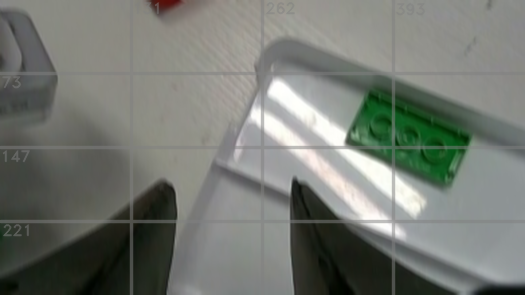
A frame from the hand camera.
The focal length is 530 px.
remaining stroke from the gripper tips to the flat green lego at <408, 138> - 4.3 inches
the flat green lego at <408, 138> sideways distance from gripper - right 3.7 inches
